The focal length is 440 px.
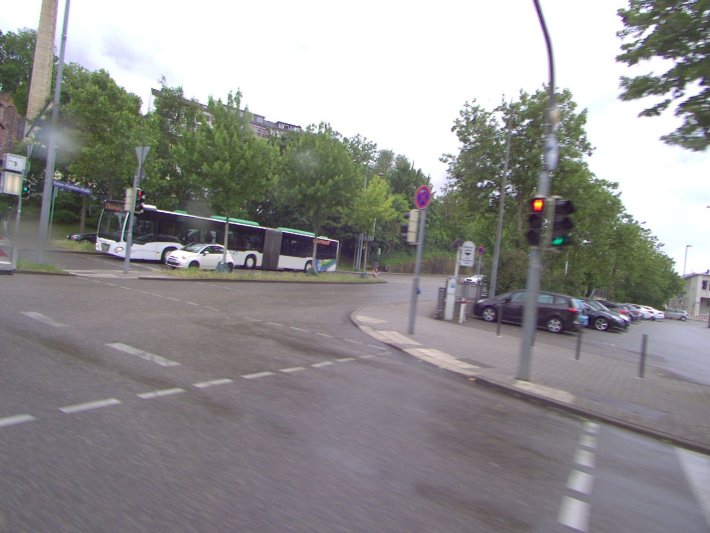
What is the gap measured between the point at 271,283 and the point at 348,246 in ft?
158

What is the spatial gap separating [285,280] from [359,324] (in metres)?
11.9

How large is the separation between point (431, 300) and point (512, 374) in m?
13.7

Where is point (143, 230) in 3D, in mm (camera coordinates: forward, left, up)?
(23086, 10869, 1751)

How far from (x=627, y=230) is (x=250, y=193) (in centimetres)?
3013

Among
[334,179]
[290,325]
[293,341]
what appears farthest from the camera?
[334,179]

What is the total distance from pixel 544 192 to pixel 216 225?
73.2 feet

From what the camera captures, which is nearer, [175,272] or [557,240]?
[557,240]

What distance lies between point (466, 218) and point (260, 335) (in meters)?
17.1

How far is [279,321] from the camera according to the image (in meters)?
11.1

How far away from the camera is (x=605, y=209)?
28.2m

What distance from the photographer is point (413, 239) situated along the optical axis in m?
11.4

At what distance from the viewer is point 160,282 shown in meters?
16.2

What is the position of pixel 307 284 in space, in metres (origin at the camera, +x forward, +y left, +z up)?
(23.77, 2.54, -0.95)

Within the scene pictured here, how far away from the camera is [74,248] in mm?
23905

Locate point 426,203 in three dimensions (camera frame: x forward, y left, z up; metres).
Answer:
(11.31, -1.85, 1.56)

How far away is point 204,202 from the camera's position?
1714 inches

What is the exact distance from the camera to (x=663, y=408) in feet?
22.2

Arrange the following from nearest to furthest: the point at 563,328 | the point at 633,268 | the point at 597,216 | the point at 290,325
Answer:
1. the point at 290,325
2. the point at 563,328
3. the point at 597,216
4. the point at 633,268

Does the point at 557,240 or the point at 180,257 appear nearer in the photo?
the point at 557,240

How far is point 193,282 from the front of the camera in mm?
17900

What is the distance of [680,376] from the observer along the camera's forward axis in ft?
36.6

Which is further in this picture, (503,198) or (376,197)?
(376,197)
